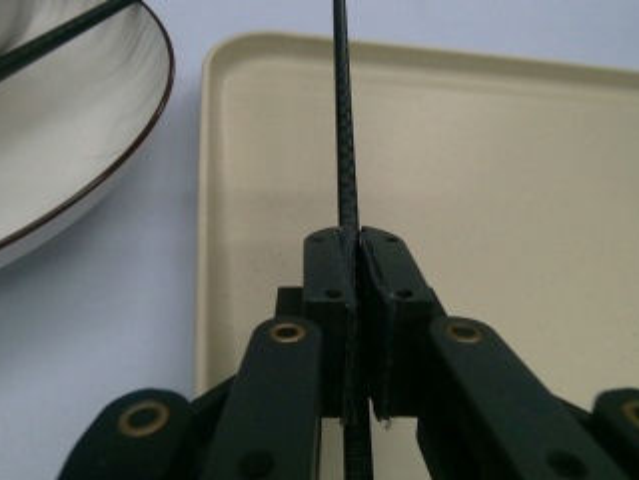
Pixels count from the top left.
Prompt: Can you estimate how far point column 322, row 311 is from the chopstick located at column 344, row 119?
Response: 0.064 m

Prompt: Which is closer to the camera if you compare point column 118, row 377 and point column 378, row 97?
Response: point column 118, row 377

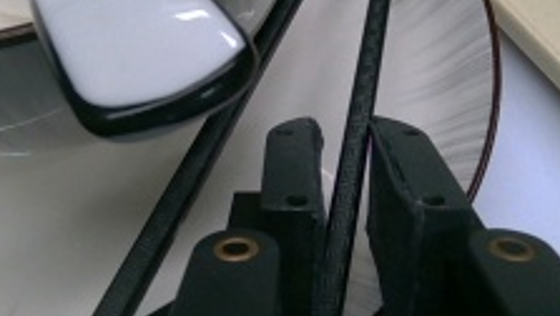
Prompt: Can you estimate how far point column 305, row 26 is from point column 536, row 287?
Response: 0.111 m

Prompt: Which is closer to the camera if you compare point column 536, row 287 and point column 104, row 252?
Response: point column 536, row 287

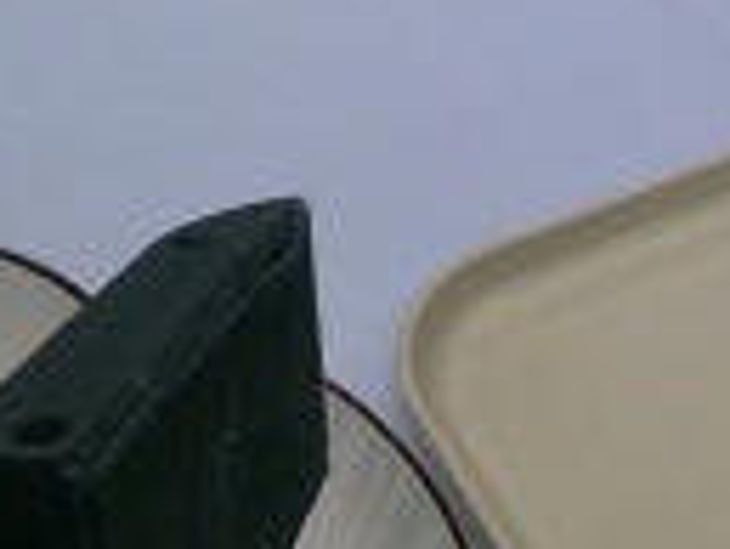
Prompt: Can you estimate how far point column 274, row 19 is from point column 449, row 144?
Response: 0.084 m

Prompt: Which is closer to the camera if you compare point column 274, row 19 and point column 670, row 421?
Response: point column 670, row 421

